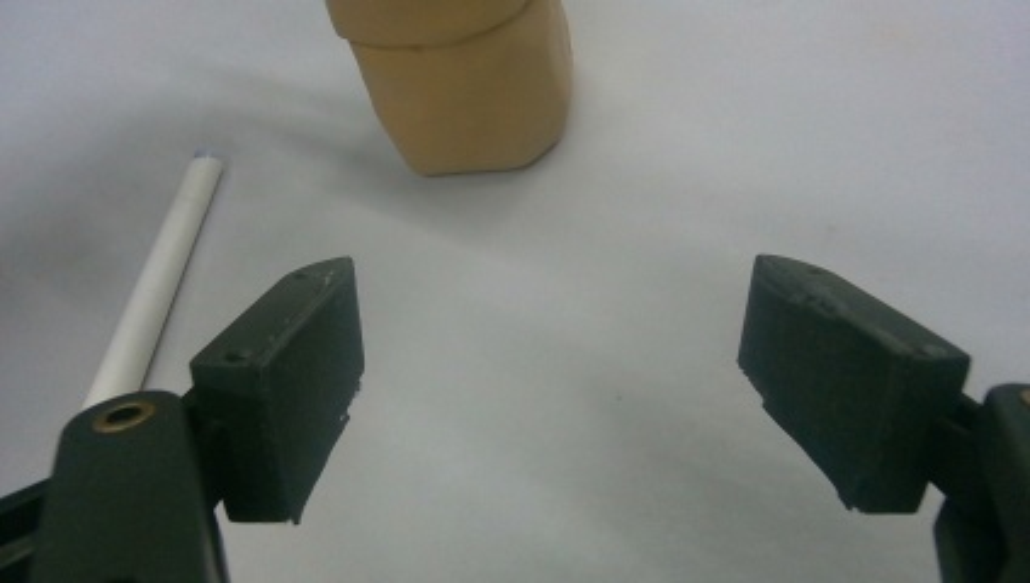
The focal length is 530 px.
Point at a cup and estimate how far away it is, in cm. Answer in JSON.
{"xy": [470, 74], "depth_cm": 15.4}
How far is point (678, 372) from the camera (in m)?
0.14
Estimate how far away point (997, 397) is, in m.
0.06
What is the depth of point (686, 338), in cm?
14.8
